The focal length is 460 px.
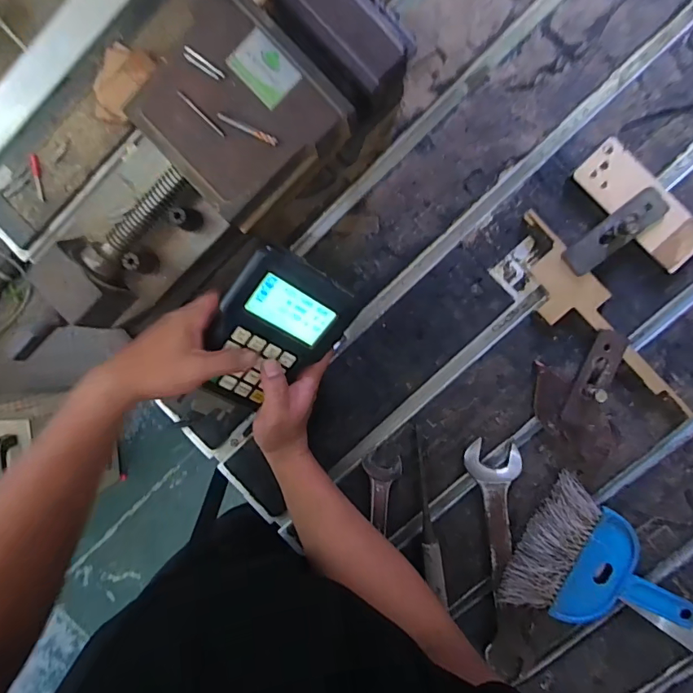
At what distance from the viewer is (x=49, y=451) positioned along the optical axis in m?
0.315

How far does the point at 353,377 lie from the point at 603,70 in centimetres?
37.6

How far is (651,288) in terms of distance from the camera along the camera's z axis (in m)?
0.451

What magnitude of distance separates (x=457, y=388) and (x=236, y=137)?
313 millimetres

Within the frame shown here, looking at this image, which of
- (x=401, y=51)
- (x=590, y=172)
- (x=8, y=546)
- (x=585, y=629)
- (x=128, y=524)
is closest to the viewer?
(x=8, y=546)

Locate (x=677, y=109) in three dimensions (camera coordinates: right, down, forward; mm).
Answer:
(305, -218, 427)

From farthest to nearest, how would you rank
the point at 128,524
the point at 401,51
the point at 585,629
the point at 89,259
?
the point at 128,524
the point at 585,629
the point at 89,259
the point at 401,51

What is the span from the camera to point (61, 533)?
0.328 meters

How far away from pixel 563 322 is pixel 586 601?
0.944ft

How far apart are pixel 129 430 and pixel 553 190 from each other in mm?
1202

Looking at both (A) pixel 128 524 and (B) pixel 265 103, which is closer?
(B) pixel 265 103

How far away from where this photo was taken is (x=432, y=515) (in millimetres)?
497

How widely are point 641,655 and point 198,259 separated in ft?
1.980

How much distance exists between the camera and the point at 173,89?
360 mm

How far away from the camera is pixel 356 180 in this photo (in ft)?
1.525

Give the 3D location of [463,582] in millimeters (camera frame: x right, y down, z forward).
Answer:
(123, 248, 489)

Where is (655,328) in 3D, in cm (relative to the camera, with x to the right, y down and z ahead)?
(30.9, -1.8, 46.5)

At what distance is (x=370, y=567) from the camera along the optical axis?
41.6 centimetres

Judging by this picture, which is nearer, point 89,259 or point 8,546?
point 8,546

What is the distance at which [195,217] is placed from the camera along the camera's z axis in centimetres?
39.8

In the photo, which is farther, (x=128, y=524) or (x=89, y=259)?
(x=128, y=524)

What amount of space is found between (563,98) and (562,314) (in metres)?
0.205

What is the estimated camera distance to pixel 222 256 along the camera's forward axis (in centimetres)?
44.5
